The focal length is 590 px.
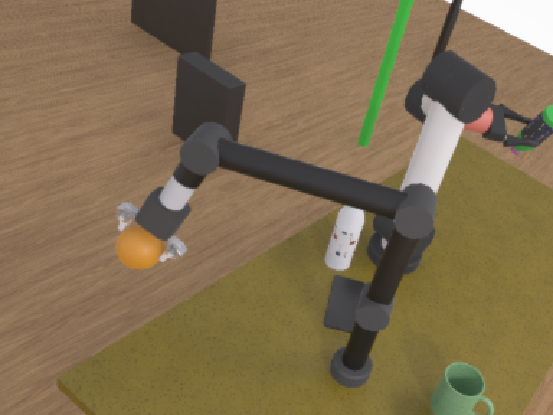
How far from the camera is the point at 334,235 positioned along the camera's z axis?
4.381 ft

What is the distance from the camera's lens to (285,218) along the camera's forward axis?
248.3 cm

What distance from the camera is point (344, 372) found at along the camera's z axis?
43.49 inches

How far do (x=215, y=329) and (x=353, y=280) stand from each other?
0.339 m

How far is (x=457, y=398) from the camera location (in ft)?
3.410

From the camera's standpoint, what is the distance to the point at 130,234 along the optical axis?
3.553 ft

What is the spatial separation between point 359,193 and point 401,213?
72 mm

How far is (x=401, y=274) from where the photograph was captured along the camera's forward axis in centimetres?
95.7

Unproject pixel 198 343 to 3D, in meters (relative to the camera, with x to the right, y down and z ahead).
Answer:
(-0.144, 0.257, 1.155)

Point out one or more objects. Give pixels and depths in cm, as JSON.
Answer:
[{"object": "bottle", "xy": [344, 238], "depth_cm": 131.8}]

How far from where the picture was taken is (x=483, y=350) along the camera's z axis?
49.04 inches

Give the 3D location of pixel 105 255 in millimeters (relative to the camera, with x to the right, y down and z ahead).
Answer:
(-565, 166, 2157)

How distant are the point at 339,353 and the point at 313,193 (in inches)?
14.72

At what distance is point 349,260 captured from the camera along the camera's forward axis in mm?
1368
